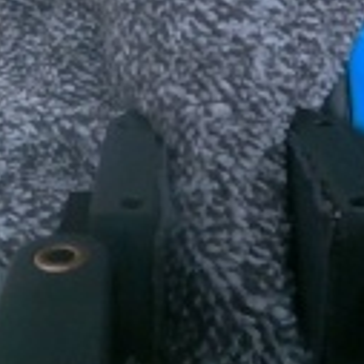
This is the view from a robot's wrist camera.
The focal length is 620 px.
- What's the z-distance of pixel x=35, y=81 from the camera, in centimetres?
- 10.7 cm
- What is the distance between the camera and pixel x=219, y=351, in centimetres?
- 7.9 cm
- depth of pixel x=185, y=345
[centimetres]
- 8.1 cm
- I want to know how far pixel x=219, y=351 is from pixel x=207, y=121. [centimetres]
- 3.0 cm
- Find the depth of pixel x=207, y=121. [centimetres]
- 8.5 cm
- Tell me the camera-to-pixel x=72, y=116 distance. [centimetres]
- 10.1 cm
